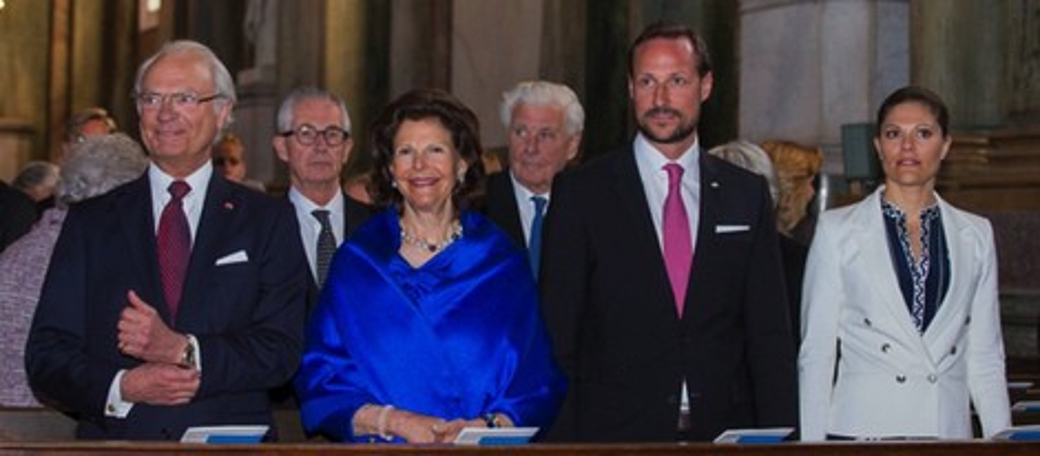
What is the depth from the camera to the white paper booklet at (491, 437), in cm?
459.8
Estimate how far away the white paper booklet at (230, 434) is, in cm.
455.1
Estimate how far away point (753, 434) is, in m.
4.910
